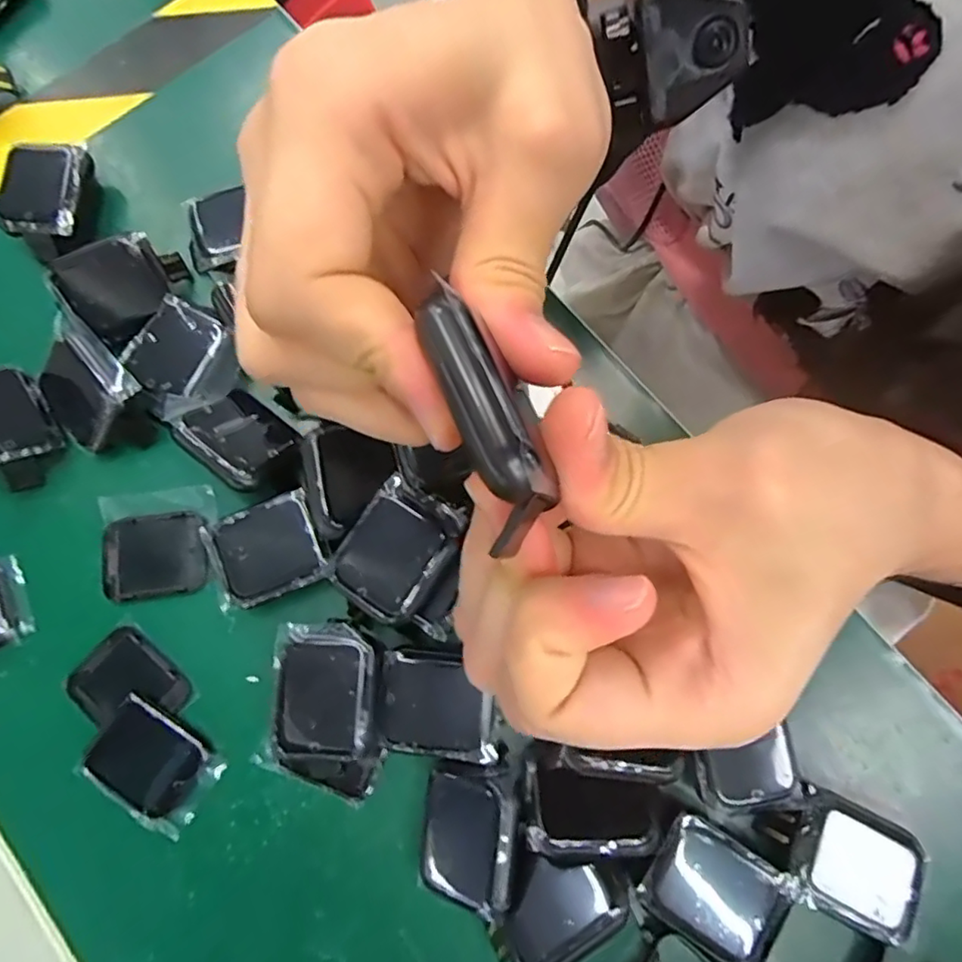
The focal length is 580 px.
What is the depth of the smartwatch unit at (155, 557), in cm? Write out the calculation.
Edges: (102, 557), (208, 557)
Physical size ~ 4.3 cm
Size in the image = 208 - 102 = 106 px
Depth = focal length * physical size / size in the image = 580 * 4.3 / 106 = 23.5 cm
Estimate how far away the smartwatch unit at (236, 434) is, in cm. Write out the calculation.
Edges: (198, 407), (292, 483)
Physical size ~ 4.7 cm
Size in the image = sqrt((292 - 198)**2 + (483 - 407)**2) = 121 px
Depth = focal length * physical size / size in the image = 580 * 4.7 / 121 = 22.5 cm
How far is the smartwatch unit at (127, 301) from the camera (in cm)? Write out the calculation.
Edges: (95, 334), (176, 253)
Physical size ~ 4.8 cm
Size in the image = sqrt((176 - 95)**2 + (334 - 253)**2) = 115 px
Depth = focal length * physical size / size in the image = 580 * 4.8 / 115 = 24.2 cm
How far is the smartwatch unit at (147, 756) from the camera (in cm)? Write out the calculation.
Edges: (106, 726), (193, 789)
Physical size ~ 4.0 cm
Size in the image = sqrt((193 - 106)**2 + (789 - 726)**2) = 107 px
Depth = focal length * physical size / size in the image = 580 * 4.0 / 107 = 21.7 cm
